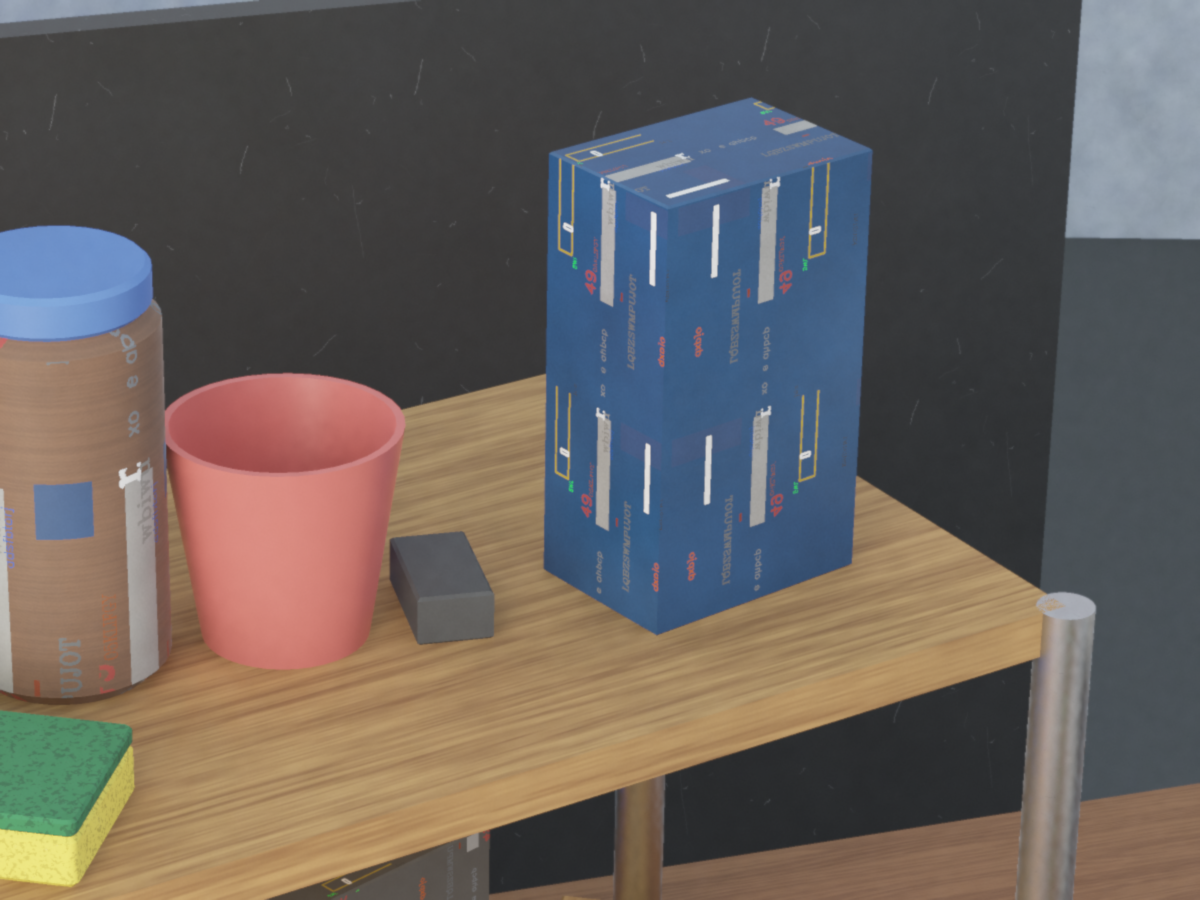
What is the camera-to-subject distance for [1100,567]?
377.7cm

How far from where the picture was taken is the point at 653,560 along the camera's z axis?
4.579 ft

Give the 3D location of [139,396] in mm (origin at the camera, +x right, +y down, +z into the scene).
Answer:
(-149, -17, 1318)

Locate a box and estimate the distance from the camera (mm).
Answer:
(703, 360), 1373 mm

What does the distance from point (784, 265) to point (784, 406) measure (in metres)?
0.054

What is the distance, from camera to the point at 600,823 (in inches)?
83.96

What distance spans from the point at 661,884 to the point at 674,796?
1.333 ft

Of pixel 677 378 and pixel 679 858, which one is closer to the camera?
pixel 677 378

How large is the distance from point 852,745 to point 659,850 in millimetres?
453

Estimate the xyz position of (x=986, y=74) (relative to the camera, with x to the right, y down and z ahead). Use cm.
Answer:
(19.2, -18.7, 202.0)

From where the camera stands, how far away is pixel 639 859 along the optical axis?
1.720 meters

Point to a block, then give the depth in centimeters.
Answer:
(441,588), 139.6 centimeters

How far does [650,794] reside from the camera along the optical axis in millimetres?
1707

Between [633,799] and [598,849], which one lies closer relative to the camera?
[633,799]

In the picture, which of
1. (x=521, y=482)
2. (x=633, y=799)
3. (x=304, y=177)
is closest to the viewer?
(x=521, y=482)

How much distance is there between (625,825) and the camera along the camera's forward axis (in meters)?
1.715

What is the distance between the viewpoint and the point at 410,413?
156.9cm

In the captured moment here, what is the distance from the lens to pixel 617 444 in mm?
1395

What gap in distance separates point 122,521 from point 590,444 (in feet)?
0.569
